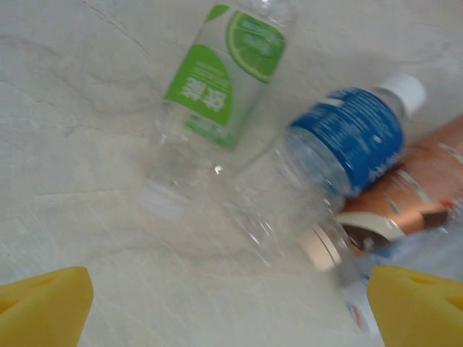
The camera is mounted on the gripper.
Question: If a reach ended at the green-labelled bottle near (221,83) instead of the blue-labelled bottle near (343,141), which way must the arm go to fix it, left or right?
Answer: right

Question: In top-left-origin pixel coordinates, is the y of the blue-labelled bottle near (343,141) minus the y of the green-labelled bottle near (221,83) negative or positive?
Answer: positive

Question: If a crop box centered on the green-labelled bottle near (221,83) were slid until it was centered on the blue-labelled bottle near (343,141), would it slide left or right?
Answer: right

